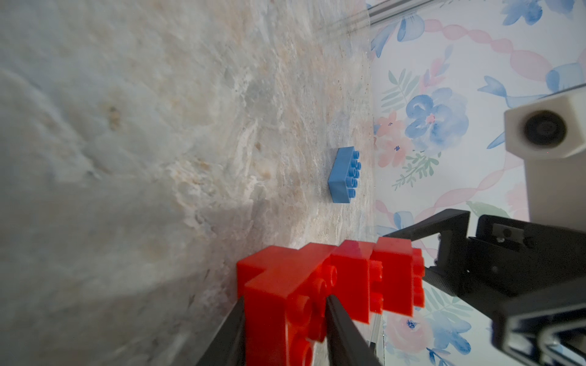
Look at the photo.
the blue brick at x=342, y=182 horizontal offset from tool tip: 6 cm to the right
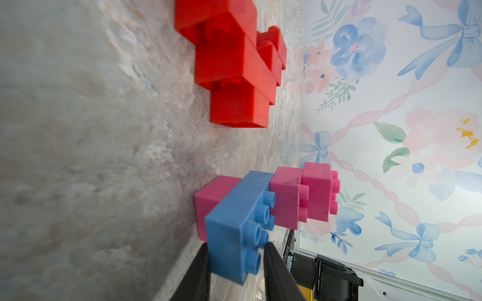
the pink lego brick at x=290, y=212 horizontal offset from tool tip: 3 cm to the right
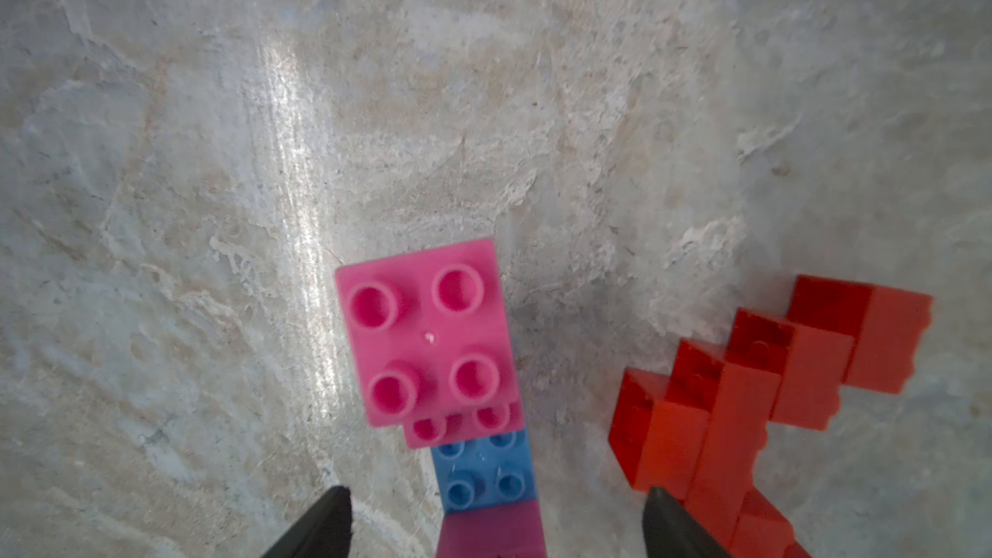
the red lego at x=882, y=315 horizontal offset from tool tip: 12 cm to the right
